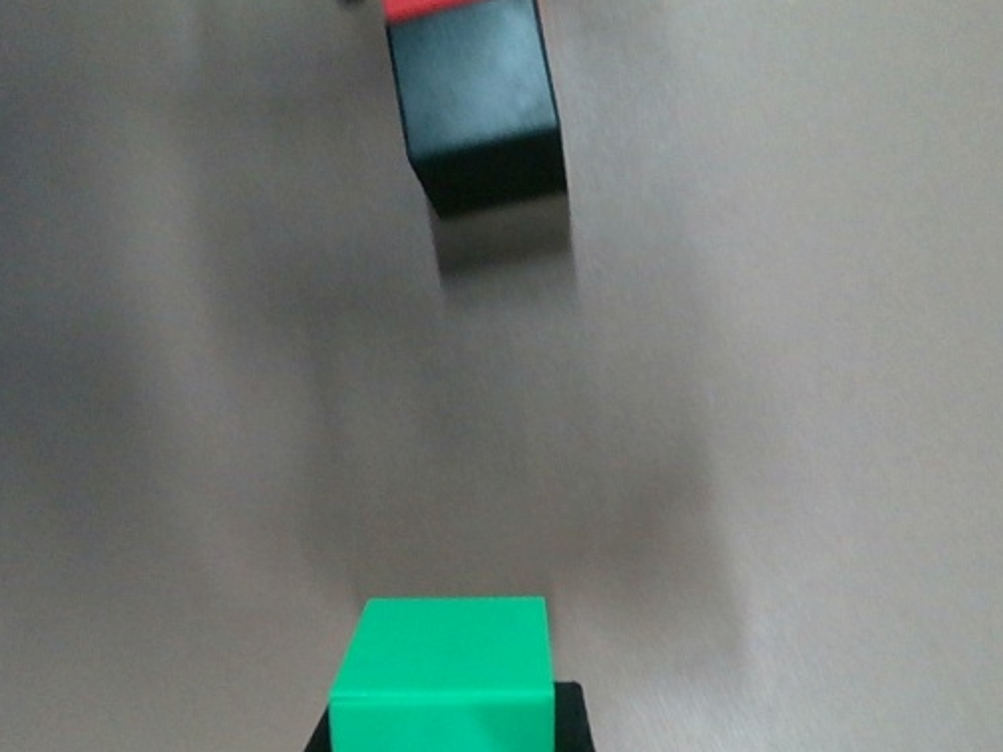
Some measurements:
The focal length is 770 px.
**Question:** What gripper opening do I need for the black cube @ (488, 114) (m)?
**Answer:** 0.033 m

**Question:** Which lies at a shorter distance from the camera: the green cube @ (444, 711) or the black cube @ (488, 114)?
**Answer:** the green cube

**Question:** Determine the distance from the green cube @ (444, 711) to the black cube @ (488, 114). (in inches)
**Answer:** 4.8 in

